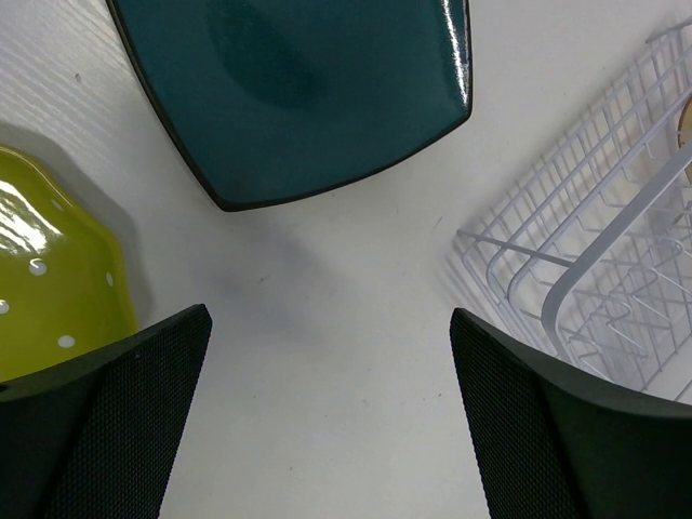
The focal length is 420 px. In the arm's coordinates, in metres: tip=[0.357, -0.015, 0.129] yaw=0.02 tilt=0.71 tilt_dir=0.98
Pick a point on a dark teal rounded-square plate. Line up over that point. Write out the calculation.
Dark teal rounded-square plate: pixel (315, 85)
Spot straight below the gripper: (246, 234)
Error right in the image: about 0.036 m
Error up in the image: about 0.083 m
Image right, in the arm's axes = (cos(yaw), sin(yaw)) = (cos(0.02), sin(0.02)) = (1.000, 0.020)
Image up, in the arm's axes = (-sin(yaw), cos(yaw)) = (-0.020, 1.000)
Move = error right * image right + error up * image up = 0.036 * (1.000, 0.020) + 0.083 * (-0.020, 1.000) = (0.034, 0.084) m
Goal = tip + move = (0.357, -0.015) + (0.034, 0.084) = (0.391, 0.069) m
Length of the move = sqrt(0.034^2 + 0.084^2) = 0.091 m
Lined up before the move (within 0.02 m)? 0.091 >= 0.02, so no
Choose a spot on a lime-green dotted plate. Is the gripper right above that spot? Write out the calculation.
Lime-green dotted plate: pixel (54, 270)
Spot straight below the gripper: (246, 234)
Error right in the image: about -0.098 m
Error up in the image: about -0.007 m
Image right, in the arm's axes = (cos(yaw), sin(yaw)) = (cos(0.02), sin(0.02)) = (1.000, 0.020)
Image up, in the arm's axes = (-sin(yaw), cos(yaw)) = (-0.020, 1.000)
Move = error right * image right + error up * image up = -0.098 * (1.000, 0.020) + (-0.007) * (-0.020, 1.000) = (-0.098, -0.009) m
Goal = tip + move = (0.357, -0.015) + (-0.098, -0.009) = (0.259, -0.024) m
Length of the move = sqrt((-0.098)^2 + (-0.009)^2) = 0.098 m
Lined up (within 0.02 m)? 0.098 >= 0.02, so no
